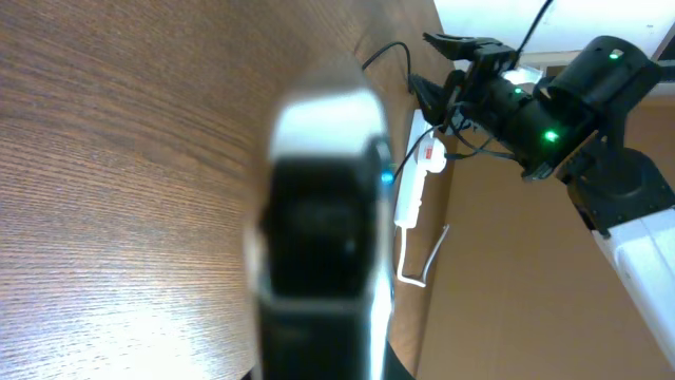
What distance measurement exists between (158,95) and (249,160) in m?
0.086

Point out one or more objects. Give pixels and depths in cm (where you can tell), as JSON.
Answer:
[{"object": "socket", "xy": [415, 190], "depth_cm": 57.9}, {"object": "phone", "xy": [321, 232]}]

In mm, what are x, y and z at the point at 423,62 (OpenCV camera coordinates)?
(152, -229, 611)

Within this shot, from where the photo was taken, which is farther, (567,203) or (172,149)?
(567,203)

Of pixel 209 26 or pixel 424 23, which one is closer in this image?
pixel 209 26

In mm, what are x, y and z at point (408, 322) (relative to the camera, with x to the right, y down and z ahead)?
(155, 290, 753)

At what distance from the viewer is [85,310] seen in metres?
0.181

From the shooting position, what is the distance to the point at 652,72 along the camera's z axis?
30.0 centimetres

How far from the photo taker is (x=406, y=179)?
1.907 feet

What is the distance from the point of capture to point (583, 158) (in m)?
0.306

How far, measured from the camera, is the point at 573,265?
0.798 meters

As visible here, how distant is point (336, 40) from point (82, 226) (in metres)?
0.285

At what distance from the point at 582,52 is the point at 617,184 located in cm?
13.2

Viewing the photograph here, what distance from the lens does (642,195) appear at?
28.4 cm

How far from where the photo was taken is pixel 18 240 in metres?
0.153

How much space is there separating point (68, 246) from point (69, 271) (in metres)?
0.013

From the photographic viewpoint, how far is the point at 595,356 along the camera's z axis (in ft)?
2.399

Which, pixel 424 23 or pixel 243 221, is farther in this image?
pixel 424 23
